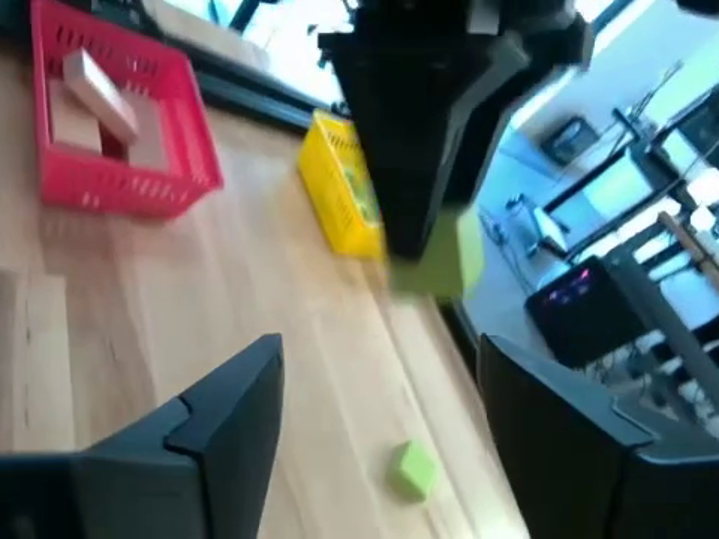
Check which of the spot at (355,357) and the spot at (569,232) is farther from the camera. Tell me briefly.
The spot at (569,232) is farther.
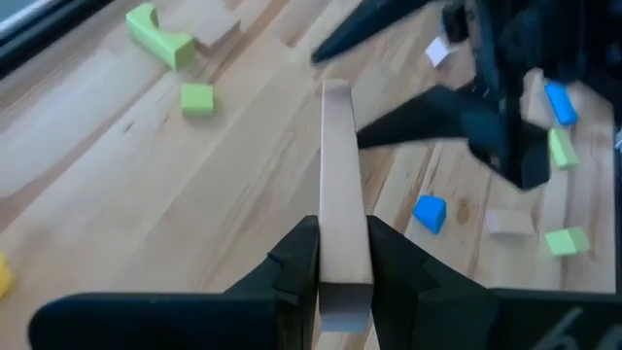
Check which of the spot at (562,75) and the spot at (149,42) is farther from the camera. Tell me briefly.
The spot at (149,42) is farther.
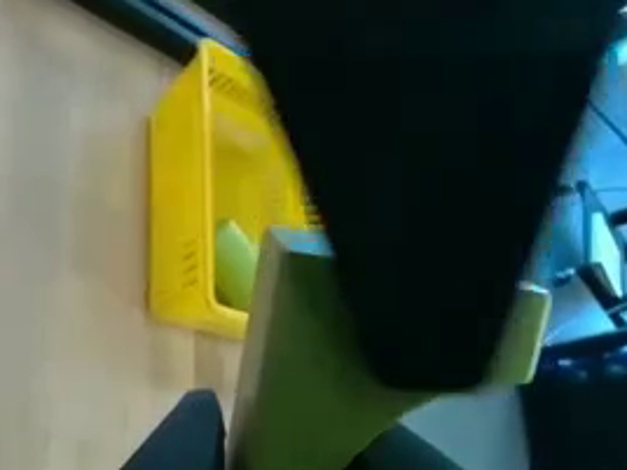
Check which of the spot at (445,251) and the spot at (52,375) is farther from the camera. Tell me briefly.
The spot at (52,375) is farther.
